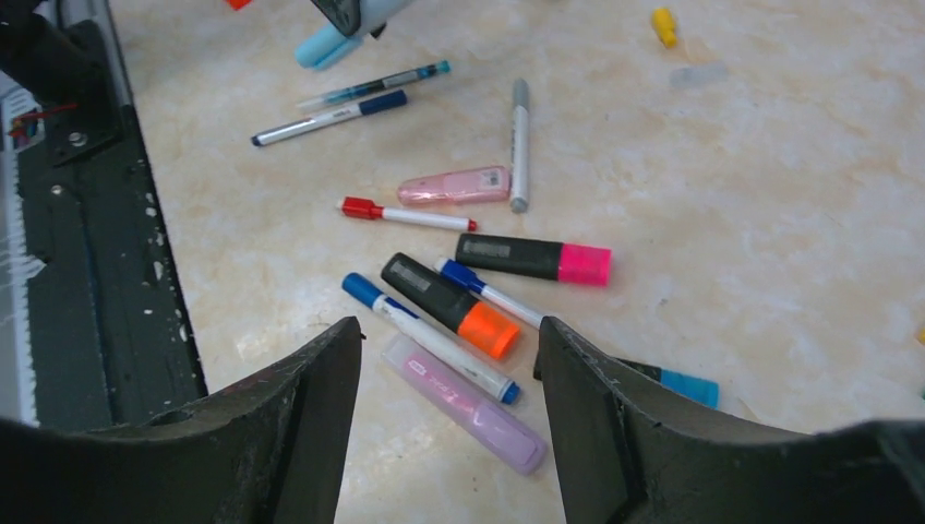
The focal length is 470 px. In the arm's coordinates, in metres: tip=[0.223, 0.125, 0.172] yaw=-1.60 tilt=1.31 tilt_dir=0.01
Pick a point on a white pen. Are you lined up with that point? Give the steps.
White pen: pixel (521, 92)
Spot straight below the gripper: (486, 405)
Error right in the picture ≈ 0.034 m
Error up in the picture ≈ 0.248 m
Picture right, in the arm's axes = (cos(yaw), sin(yaw)) = (cos(-1.60), sin(-1.60)) = (-0.029, -1.000)
Picture up, in the arm's axes = (-sin(yaw), cos(yaw)) = (1.000, -0.029)
Move = error right × picture right + error up × picture up = 0.034 × (-0.029, -1.000) + 0.248 × (1.000, -0.029) = (0.247, -0.041) m
Target = tip + move = (0.223, 0.125) + (0.247, -0.041) = (0.470, 0.084) m
Length of the move = √(0.247² + (-0.041)²) = 0.250 m
Lined up (within 0.02 m)? 0.250 ≥ 0.02, so no
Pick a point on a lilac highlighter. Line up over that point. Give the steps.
Lilac highlighter: pixel (502, 433)
Spot straight below the gripper: (486, 405)
Error right in the picture ≈ 0.009 m
Error up in the picture ≈ -0.017 m
Picture right, in the arm's axes = (cos(yaw), sin(yaw)) = (cos(-1.60), sin(-1.60)) = (-0.029, -1.000)
Picture up, in the arm's axes = (-sin(yaw), cos(yaw)) = (1.000, -0.029)
Move = error right × picture right + error up × picture up = 0.009 × (-0.029, -1.000) + (-0.017) × (1.000, -0.029) = (-0.017, -0.009) m
Target = tip + move = (0.223, 0.125) + (-0.017, -0.009) = (0.206, 0.116) m
Length of the move = √((-0.017)² + (-0.009)²) = 0.019 m
Lined up before moving (within 0.02 m)? 0.019 < 0.02, so yes
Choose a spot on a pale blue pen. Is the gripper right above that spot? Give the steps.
Pale blue pen: pixel (335, 97)
Spot straight below the gripper: (486, 405)
Error right in the picture ≈ -0.132 m
Error up in the picture ≈ 0.269 m
Picture right, in the arm's axes = (cos(yaw), sin(yaw)) = (cos(-1.60), sin(-1.60)) = (-0.029, -1.000)
Picture up, in the arm's axes = (-sin(yaw), cos(yaw)) = (1.000, -0.029)
Move = error right × picture right + error up × picture up = -0.132 × (-0.029, -1.000) + 0.269 × (1.000, -0.029) = (0.273, 0.124) m
Target = tip + move = (0.223, 0.125) + (0.273, 0.124) = (0.496, 0.249) m
Length of the move = √(0.273² + 0.124²) = 0.300 m
Lined up (within 0.02 m)? 0.300 ≥ 0.02, so no
